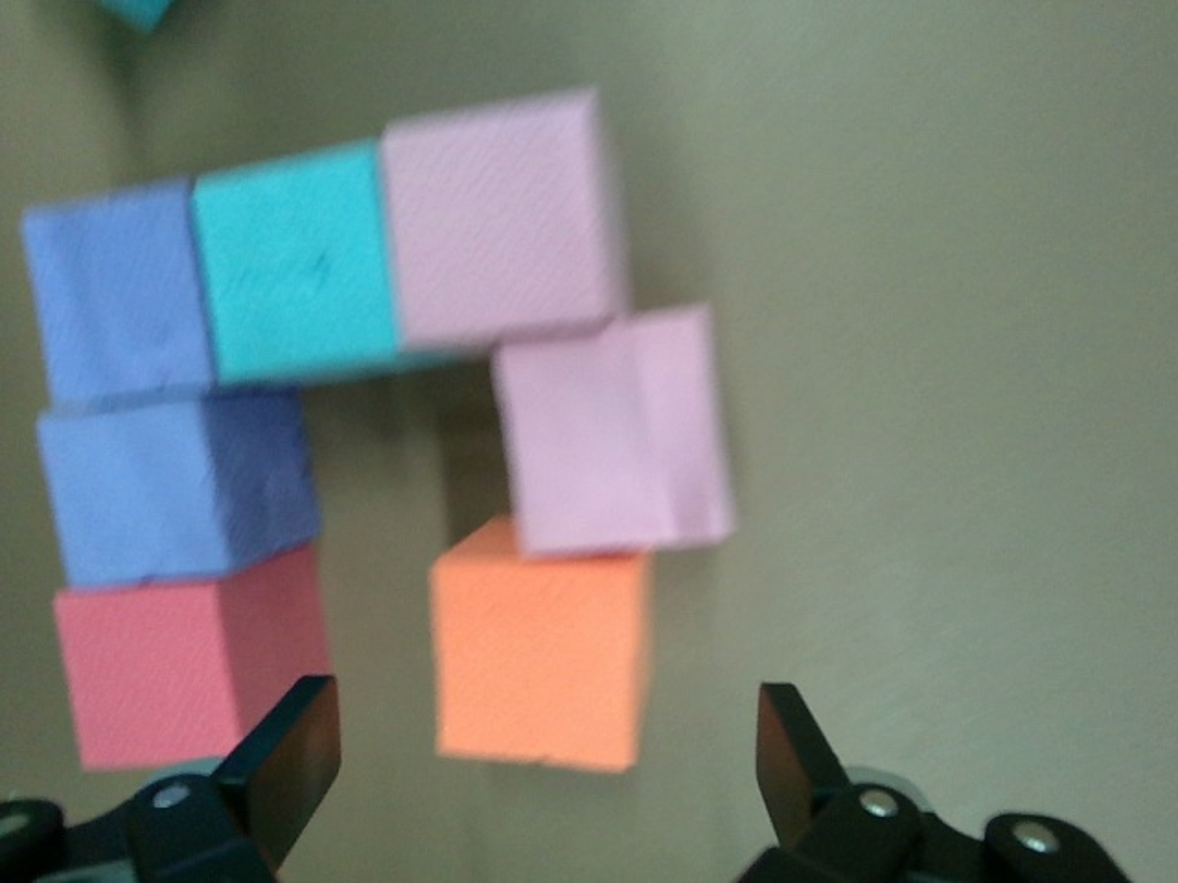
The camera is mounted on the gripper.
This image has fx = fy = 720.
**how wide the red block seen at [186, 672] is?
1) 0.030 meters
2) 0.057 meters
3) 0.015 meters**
2

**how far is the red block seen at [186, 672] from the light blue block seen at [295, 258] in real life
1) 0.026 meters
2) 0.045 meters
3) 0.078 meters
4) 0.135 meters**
4

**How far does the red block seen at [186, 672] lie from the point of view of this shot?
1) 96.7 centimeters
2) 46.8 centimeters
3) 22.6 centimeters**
3

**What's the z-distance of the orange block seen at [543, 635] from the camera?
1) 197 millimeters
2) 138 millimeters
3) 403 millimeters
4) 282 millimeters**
1

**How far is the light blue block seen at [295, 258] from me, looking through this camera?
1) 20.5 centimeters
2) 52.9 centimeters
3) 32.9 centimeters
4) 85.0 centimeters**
1

